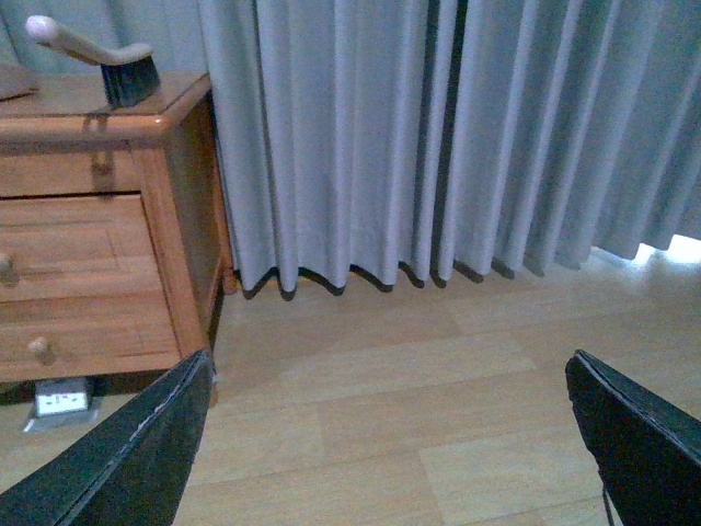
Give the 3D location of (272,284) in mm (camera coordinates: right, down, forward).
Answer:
(-208, 43, 1154)

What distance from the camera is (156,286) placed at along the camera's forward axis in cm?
62.8

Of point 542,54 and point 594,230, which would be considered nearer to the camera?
point 542,54

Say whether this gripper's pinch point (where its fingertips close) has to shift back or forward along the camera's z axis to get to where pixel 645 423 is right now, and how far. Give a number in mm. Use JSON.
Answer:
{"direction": "back", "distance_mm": 24}

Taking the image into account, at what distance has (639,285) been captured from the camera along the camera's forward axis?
44.23 inches

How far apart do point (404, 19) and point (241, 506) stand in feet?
2.824

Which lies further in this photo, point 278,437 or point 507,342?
point 507,342

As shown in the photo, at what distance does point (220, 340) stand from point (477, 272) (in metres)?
0.632

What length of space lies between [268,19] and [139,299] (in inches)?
20.33

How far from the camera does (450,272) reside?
1081 millimetres

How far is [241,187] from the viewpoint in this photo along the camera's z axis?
92.1 centimetres

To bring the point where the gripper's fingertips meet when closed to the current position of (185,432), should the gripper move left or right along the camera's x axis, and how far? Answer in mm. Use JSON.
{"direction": "left", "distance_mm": 41}

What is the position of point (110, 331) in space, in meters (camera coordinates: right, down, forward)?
(-0.362, 0.095, 0.651)

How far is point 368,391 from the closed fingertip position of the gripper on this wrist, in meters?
0.764

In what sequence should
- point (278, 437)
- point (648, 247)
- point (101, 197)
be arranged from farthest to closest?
point (648, 247)
point (278, 437)
point (101, 197)

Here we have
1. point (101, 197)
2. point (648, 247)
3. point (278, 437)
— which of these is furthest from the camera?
point (648, 247)

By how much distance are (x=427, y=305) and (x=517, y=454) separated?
421mm

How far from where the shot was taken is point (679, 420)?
75 mm

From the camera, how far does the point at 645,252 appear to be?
1.263 metres

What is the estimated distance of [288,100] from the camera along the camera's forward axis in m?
0.825

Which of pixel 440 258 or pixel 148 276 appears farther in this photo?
pixel 440 258

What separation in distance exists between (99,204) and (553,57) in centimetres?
84.1

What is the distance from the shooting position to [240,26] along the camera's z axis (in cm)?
79.0

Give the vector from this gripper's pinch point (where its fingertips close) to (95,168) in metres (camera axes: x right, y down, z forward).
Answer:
(-0.330, -0.149, 0.445)

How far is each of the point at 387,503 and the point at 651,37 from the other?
969mm

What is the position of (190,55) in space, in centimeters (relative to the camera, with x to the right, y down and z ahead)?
(-30.9, -41.0, 83.2)

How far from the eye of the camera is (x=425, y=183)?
37.75 inches
